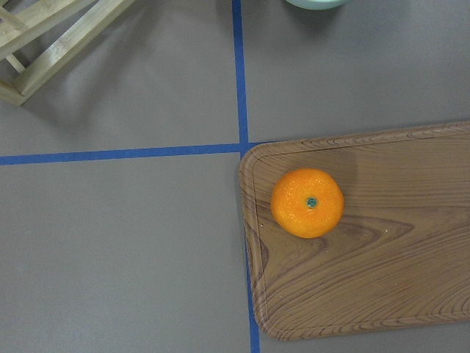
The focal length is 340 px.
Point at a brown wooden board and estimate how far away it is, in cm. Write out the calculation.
Position in the image: (367, 279)
Edges: (352, 135), (374, 330)
Size in pixels = sqrt((374 - 352)^2 + (330 - 135)^2) = 196 px
Physical size ≈ 21.4 cm
Distance from the camera = focal length * physical size / size in pixels = 340 * 21.4 / 196 = 37.1 cm
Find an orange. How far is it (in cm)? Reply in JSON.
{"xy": [308, 203], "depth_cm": 32.9}
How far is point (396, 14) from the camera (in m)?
0.388
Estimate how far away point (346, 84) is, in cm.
38.8
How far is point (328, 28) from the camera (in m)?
0.390
